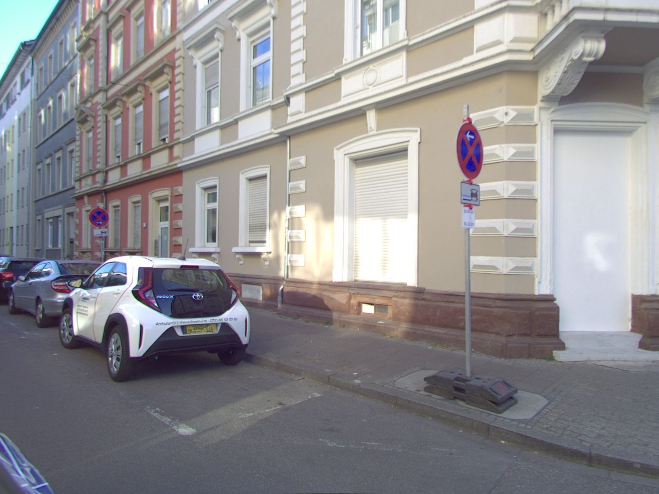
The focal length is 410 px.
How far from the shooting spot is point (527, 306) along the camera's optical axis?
5.81 metres

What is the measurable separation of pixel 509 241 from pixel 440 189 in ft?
4.54

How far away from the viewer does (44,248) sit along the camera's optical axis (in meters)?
26.4

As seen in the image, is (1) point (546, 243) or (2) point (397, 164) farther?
(2) point (397, 164)

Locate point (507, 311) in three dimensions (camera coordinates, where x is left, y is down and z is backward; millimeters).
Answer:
(-2512, 882, -5771)

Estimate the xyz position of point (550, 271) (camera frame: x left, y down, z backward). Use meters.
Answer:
(-3.21, 0.34, -5.94)

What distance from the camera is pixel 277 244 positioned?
9.98m

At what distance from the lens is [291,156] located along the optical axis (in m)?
9.35

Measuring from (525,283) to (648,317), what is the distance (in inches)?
73.4

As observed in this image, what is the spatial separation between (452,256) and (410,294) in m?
0.97

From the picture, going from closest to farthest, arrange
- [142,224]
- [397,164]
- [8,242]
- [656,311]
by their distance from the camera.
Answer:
[656,311] → [397,164] → [142,224] → [8,242]

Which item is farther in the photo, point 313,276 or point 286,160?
point 286,160

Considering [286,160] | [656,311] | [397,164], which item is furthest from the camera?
[286,160]

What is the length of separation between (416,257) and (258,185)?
17.5ft

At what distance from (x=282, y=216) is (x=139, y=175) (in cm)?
827

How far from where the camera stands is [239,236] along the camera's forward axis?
1103 cm

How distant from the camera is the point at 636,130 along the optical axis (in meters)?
6.19

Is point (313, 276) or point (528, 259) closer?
point (528, 259)

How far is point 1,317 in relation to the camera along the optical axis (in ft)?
32.3

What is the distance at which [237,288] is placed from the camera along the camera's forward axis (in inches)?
230

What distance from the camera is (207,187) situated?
41.3 ft

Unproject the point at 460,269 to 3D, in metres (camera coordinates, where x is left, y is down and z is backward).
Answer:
(-2.05, 0.35, -6.42)

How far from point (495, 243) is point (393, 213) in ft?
6.96
